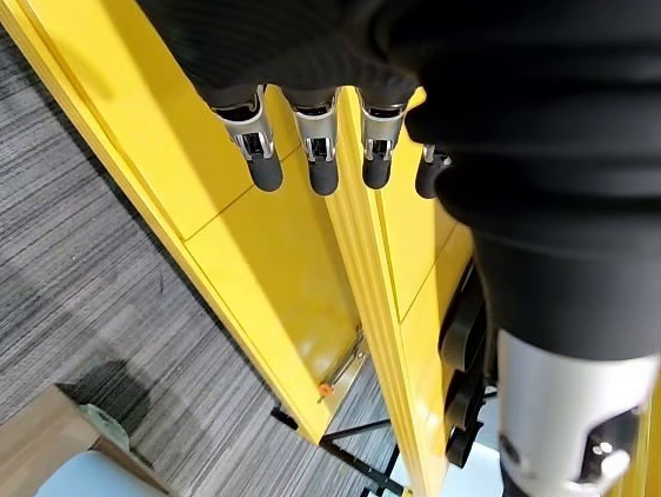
Prompt: Can you tell how far the spot at 187,327 is from the camera in centimeters?
Response: 77.5

Prompt: what depth is the spot at 169,331 at
Report lengths in centimeters.
Response: 74.5

Prompt: From this vantage point, how far off is the spot at 593,84 in centimeters?
Response: 4.3

Prompt: Guess how far the spot at 5,203 is from the lens. Report lengths in centimeters.
Response: 51.4

